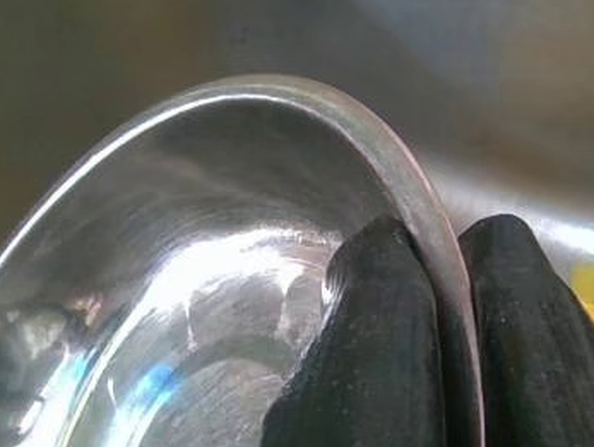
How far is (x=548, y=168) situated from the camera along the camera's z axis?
0.902ft

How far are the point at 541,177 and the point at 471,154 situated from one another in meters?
0.03

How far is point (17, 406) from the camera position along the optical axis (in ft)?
0.60

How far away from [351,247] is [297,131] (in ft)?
0.15

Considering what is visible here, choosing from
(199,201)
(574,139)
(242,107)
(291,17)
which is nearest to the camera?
(242,107)

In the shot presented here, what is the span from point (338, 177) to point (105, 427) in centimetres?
9.4

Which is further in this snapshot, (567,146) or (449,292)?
(567,146)

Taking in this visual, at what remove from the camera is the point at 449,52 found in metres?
0.27

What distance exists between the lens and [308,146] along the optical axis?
0.13 metres

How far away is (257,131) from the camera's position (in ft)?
0.46

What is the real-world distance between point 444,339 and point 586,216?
0.741 feet

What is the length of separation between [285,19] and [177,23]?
0.05m

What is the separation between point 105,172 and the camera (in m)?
0.17

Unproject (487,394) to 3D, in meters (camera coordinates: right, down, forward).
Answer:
(0.019, 0.017, 0.068)

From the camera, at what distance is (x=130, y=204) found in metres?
0.17

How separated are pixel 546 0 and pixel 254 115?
0.14 meters

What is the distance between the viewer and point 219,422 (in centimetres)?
15.5

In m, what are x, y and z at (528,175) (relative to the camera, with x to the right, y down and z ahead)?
(0.098, -0.021, 0.283)

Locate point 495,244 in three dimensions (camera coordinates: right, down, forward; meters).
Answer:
(0.025, 0.003, 0.083)

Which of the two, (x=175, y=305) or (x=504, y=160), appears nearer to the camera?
(x=175, y=305)

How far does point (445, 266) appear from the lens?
81mm

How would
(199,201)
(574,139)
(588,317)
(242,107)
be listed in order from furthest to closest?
(574,139) > (199,201) > (242,107) > (588,317)

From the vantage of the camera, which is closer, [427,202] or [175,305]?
[427,202]
